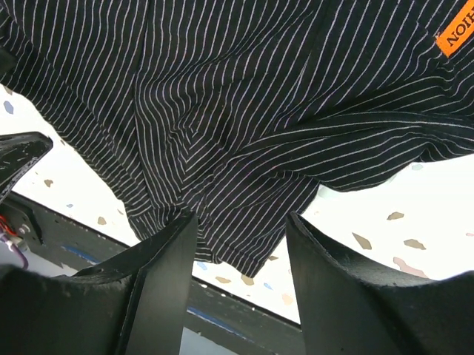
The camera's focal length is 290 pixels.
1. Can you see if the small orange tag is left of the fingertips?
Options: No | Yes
No
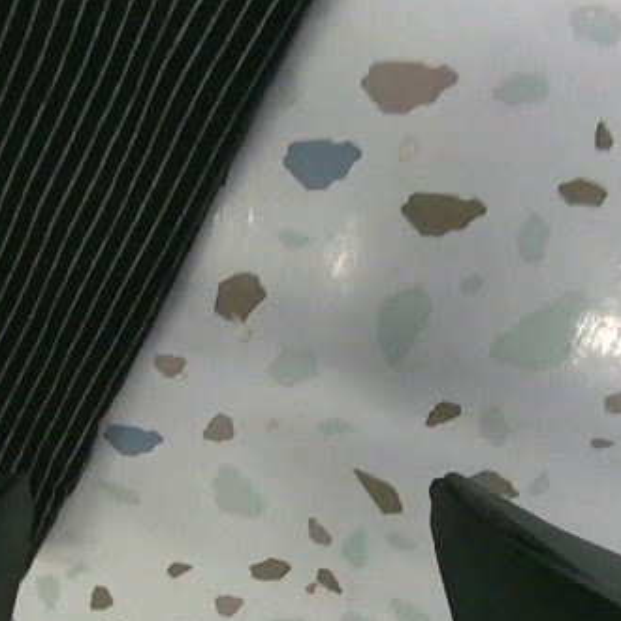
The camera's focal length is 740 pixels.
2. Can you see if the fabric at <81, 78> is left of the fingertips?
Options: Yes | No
Yes
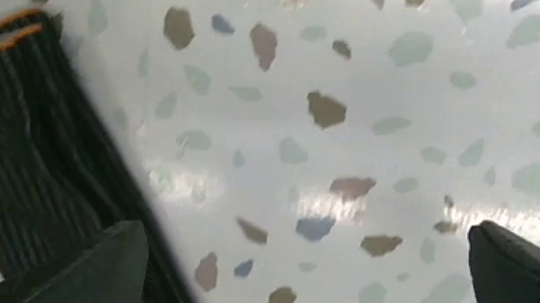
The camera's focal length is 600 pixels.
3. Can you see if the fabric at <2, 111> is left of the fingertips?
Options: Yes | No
Yes
